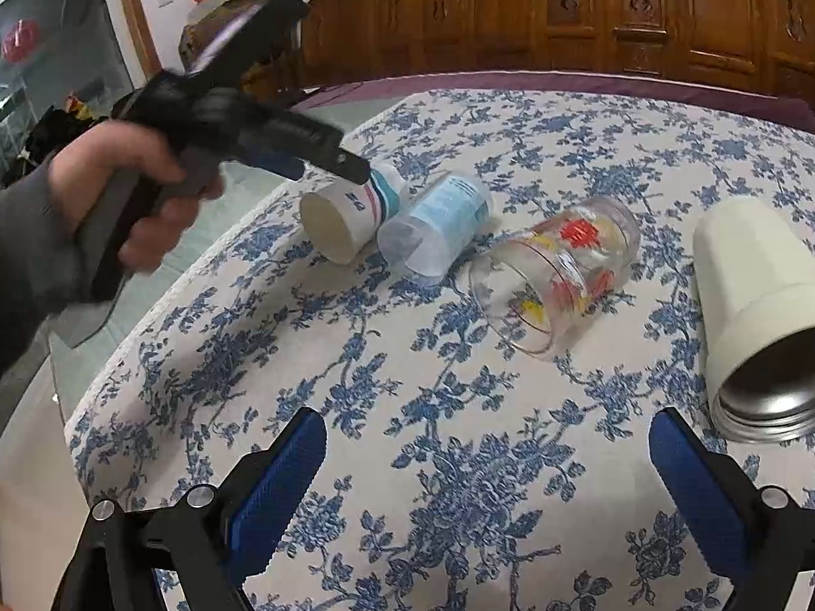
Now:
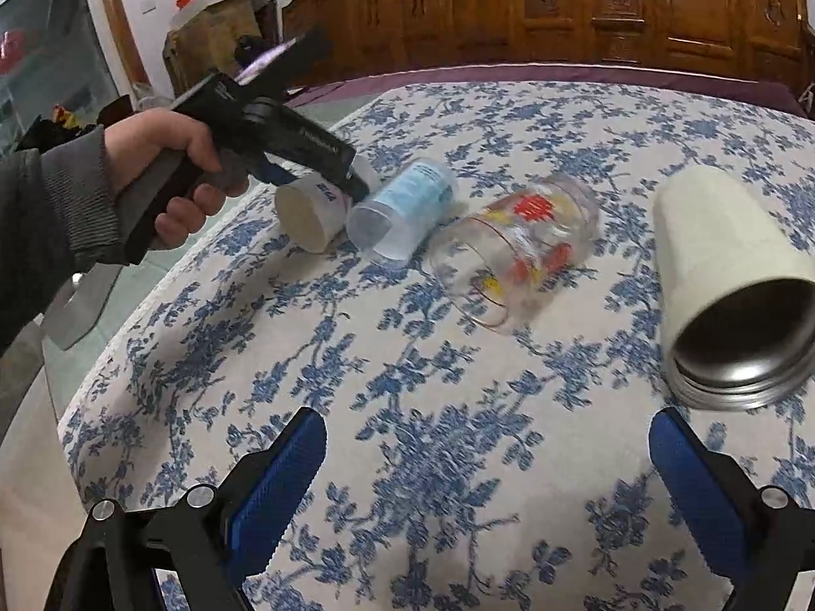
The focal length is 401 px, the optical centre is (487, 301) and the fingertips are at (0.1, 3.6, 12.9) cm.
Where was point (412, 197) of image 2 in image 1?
[448, 212]
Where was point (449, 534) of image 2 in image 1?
[490, 565]
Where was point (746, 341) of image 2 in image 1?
[785, 375]
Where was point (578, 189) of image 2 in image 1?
[620, 212]
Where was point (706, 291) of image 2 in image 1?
[757, 334]
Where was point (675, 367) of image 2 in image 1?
[718, 402]
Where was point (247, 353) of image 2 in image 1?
[269, 368]
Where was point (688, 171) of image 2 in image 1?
[726, 199]
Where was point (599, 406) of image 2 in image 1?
[640, 437]
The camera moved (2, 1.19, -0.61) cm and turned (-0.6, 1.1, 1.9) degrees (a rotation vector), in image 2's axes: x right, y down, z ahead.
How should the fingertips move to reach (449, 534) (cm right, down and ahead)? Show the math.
In image 1: (490, 565)
Lens distortion: too large to triangulate
Depth by eye: about 16.4 cm
Right of the camera: about -1.8 cm
Down from the camera: about 10.9 cm
Offset = (right, down, depth) - fingertips = (-1.8, 10.9, 16.4) - (0.1, 3.6, 12.9) = (-1.9, 7.3, 3.5) cm
Is that point where the fingertips would close? no
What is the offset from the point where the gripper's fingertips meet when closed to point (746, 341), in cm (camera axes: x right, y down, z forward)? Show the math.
In image 1: (785, 375)
Lens distortion: too large to triangulate
Depth by eye: about 18.4 cm
Right of the camera: about 14.1 cm
Down from the camera: about 2.1 cm
Offset = (right, down, depth) - fingertips = (14.1, 2.1, 18.4) - (0.1, 3.6, 12.9) = (14.0, -1.5, 5.5) cm
Is that point where the fingertips would close? no
